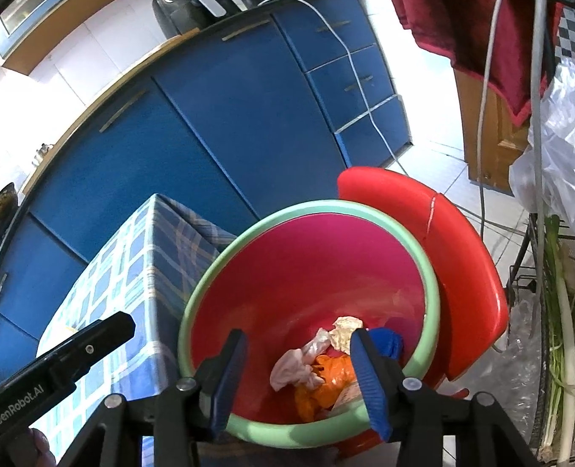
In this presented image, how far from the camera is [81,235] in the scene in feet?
1.77

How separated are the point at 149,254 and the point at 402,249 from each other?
0.28 meters

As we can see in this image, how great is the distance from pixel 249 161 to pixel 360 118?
453mm

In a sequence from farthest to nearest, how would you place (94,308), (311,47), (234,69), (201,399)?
1. (311,47)
2. (234,69)
3. (94,308)
4. (201,399)

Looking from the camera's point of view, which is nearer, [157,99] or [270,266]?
[270,266]

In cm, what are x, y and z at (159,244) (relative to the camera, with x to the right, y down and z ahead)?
(-16.7, 1.0, 31.1)

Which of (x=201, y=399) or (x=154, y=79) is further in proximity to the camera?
(x=154, y=79)

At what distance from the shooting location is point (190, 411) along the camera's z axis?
6.1 centimetres

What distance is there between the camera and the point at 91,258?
57.5 cm

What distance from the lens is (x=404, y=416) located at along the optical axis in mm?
58

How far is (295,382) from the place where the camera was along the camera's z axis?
34.7 centimetres

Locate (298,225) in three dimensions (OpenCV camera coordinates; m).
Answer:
(0.013, -0.010, 0.309)

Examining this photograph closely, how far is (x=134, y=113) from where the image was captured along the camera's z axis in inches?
20.13

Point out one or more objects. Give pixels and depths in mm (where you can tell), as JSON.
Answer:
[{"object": "wire rack", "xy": [572, 356]}, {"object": "orange wrapper", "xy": [330, 377], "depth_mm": 341}]

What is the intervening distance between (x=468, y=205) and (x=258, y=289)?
79.2cm

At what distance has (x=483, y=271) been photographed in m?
0.16

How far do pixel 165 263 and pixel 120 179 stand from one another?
0.42 m

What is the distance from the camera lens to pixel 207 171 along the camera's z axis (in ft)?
2.25
